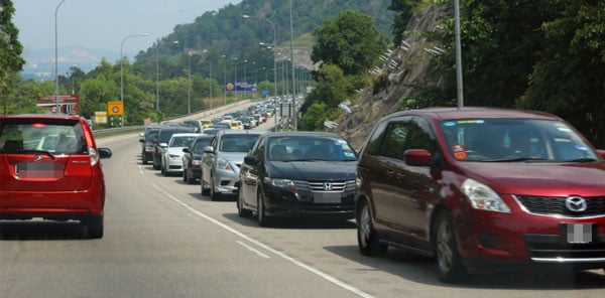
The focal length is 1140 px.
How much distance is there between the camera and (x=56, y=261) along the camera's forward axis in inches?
519

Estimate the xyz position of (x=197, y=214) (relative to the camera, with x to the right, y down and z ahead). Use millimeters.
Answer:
(-1965, 1232, 21188)

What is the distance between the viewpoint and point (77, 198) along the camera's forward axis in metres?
15.3

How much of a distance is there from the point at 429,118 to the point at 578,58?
1531cm

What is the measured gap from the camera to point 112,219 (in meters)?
19.8

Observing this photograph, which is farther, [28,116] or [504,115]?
[28,116]

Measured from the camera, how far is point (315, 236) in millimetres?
16625

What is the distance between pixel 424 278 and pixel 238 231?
643 centimetres

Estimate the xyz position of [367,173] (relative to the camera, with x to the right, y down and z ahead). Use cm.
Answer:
(77, 29, 1345)

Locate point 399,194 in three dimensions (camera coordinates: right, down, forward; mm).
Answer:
(1045, 493, 12203)

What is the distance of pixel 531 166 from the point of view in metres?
10.9

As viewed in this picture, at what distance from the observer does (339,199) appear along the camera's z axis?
1750 cm

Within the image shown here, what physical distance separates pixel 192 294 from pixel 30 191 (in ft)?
18.3

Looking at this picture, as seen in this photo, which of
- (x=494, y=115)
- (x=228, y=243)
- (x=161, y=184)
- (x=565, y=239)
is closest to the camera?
(x=565, y=239)

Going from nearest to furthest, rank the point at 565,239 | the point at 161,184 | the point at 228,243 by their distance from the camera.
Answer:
the point at 565,239 → the point at 228,243 → the point at 161,184

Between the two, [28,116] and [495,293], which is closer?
[495,293]

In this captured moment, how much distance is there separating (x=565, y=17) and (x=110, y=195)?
468 inches

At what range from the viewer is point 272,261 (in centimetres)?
1320

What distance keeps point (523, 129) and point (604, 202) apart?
1.68 metres

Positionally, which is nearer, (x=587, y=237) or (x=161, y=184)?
(x=587, y=237)

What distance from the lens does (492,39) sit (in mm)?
35094

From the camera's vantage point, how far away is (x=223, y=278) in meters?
11.6

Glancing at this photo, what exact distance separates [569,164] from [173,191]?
19.9 meters
